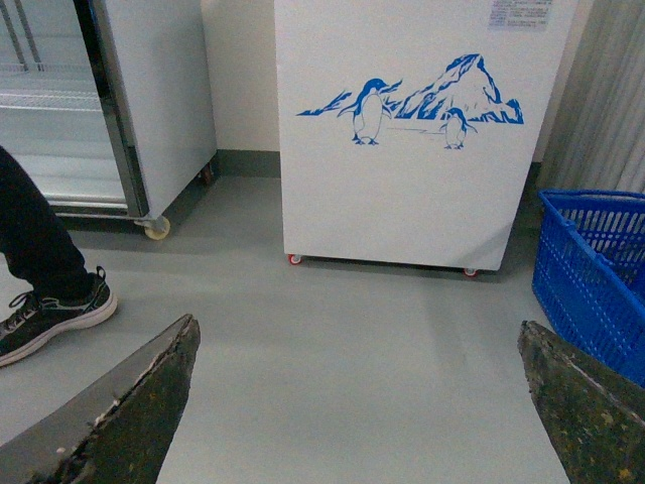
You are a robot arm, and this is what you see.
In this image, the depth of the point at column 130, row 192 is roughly 1.018 m.
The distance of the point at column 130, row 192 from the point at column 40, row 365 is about 0.441 m.
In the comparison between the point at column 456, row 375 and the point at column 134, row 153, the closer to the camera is the point at column 456, row 375.
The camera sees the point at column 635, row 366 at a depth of 0.642 m.
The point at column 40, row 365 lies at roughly 0.836 m from the camera.
